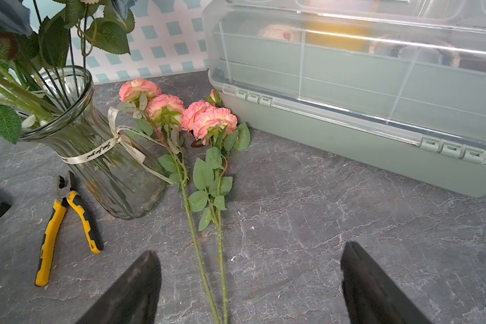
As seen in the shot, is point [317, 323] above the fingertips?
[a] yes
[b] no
[b] no
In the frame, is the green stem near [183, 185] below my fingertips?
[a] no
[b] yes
[a] no
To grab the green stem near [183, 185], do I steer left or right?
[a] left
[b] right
[a] left
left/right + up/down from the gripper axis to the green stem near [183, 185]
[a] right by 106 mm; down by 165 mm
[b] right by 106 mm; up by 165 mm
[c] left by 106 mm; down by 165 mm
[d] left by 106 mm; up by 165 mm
[c] left by 106 mm; down by 165 mm
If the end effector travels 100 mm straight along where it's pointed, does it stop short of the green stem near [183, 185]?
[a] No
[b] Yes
[b] Yes
